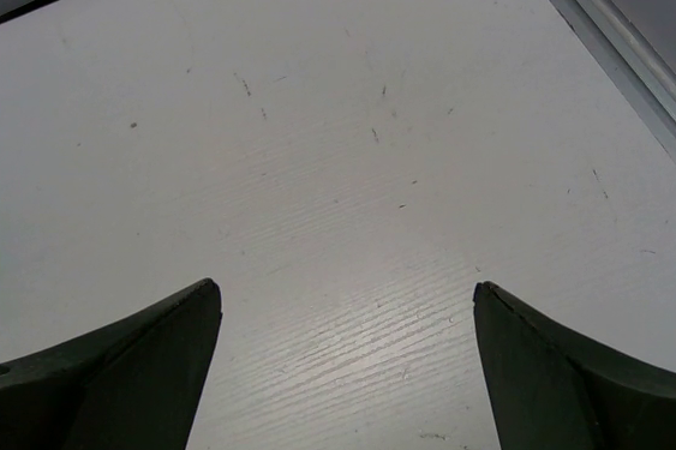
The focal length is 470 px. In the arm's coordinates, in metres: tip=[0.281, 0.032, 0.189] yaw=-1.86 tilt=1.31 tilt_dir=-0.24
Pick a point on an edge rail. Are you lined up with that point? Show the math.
Edge rail: pixel (636, 65)
Going straight down, the gripper lands at: (408, 372)
Gap right in the picture ≈ 0.203 m
Gap up in the picture ≈ 0.254 m
Picture right, in the arm's axes = (cos(yaw), sin(yaw)) = (cos(-1.86), sin(-1.86)) = (-0.285, -0.958)
Picture up, in the arm's axes = (-sin(yaw), cos(yaw)) = (0.958, -0.285)
Move = gap right * picture right + gap up * picture up = 0.203 * (-0.285, -0.958) + 0.254 * (0.958, -0.285) = (0.185, -0.267) m
Goal = tip + move = (0.281, 0.032) + (0.185, -0.267) = (0.466, -0.235) m
Distance to move = sqrt(0.185^2 + (-0.267)^2) = 0.325 m
Lined up (within 0.02 m)? 0.325 >= 0.02, so no
